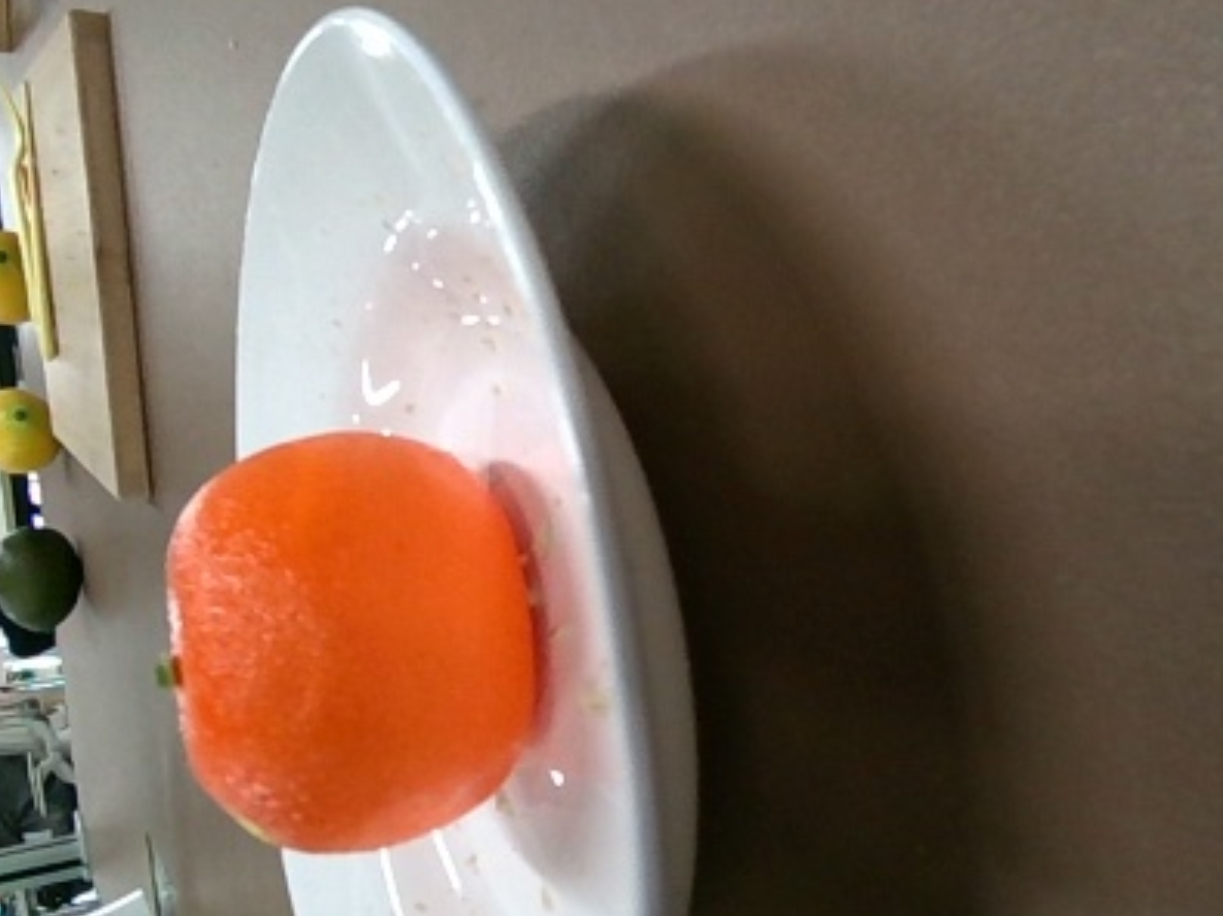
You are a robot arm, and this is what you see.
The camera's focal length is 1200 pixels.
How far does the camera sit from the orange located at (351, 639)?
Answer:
about 18 centimetres
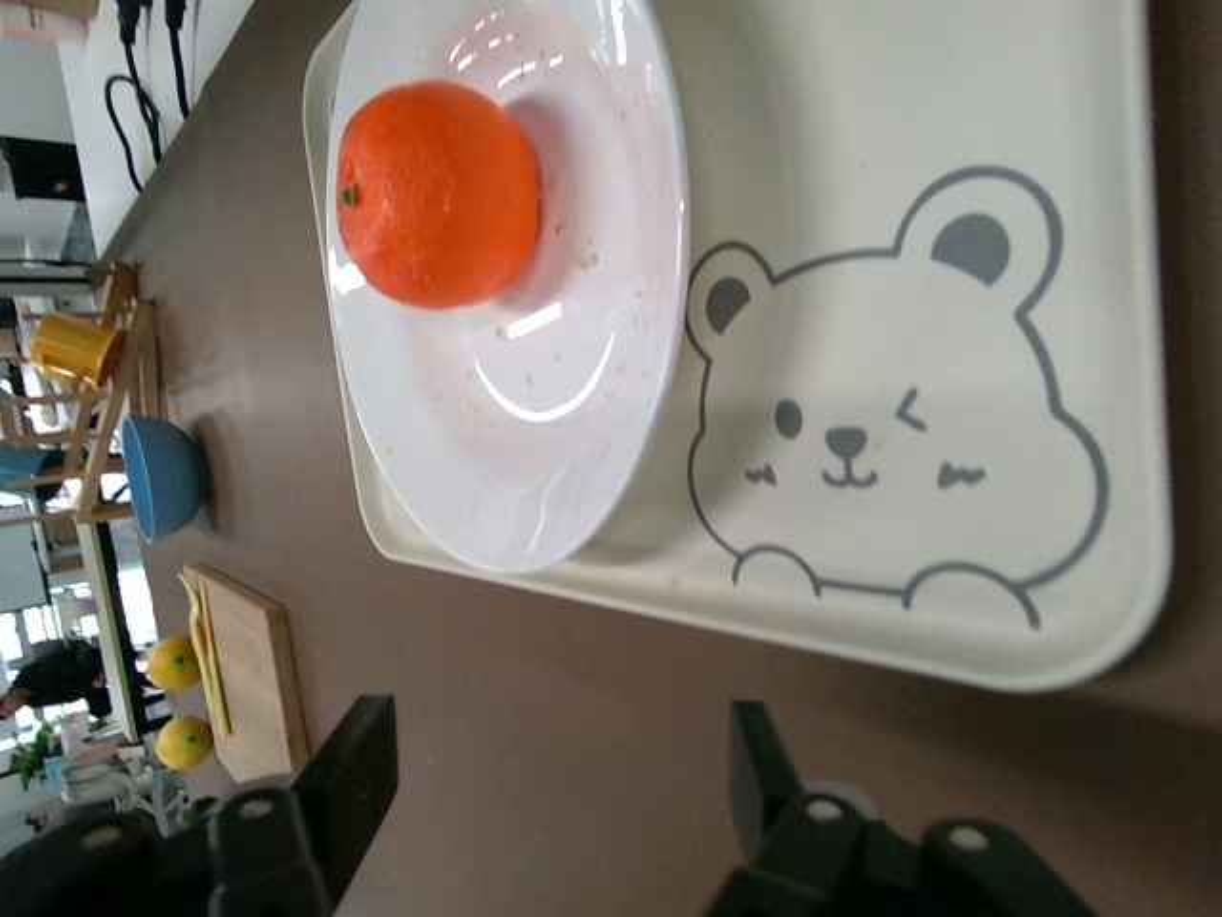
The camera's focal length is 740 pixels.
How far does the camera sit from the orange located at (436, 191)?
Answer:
about 21 centimetres
